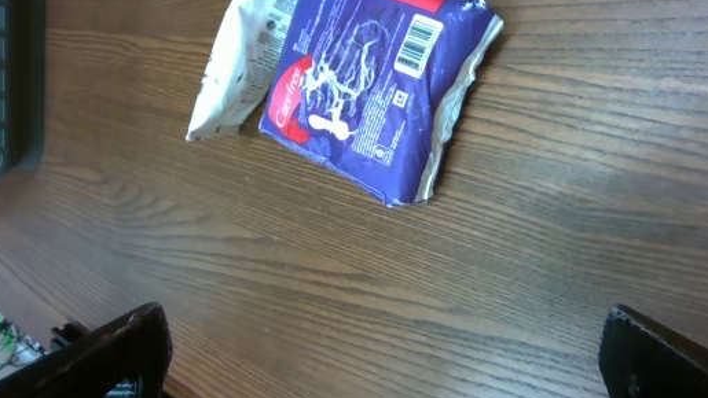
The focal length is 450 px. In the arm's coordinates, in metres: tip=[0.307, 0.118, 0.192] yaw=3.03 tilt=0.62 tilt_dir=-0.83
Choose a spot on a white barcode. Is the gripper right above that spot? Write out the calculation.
White barcode: at (424, 30)
Spot straight below the gripper: (541, 211)
Gap right in the image ≈ -0.055 m
Gap up in the image ≈ 0.104 m
Image right, in the arm's axes = (cos(yaw), sin(yaw)) = (cos(3.03), sin(3.03)) = (-0.994, 0.111)
Image up, in the arm's axes = (-sin(yaw), cos(yaw)) = (-0.111, -0.994)
Move = gap right · image right + gap up · image up = -0.055 · (-0.994, 0.111) + 0.104 · (-0.111, -0.994) = (0.043, -0.109) m
New position = tip + move = (0.307, 0.118) + (0.043, -0.109) = (0.350, 0.009) m
Distance to move = √(0.043² + (-0.109)²) = 0.117 m
Lined up (within 0.02 m)? 0.117 ≥ 0.02, so no
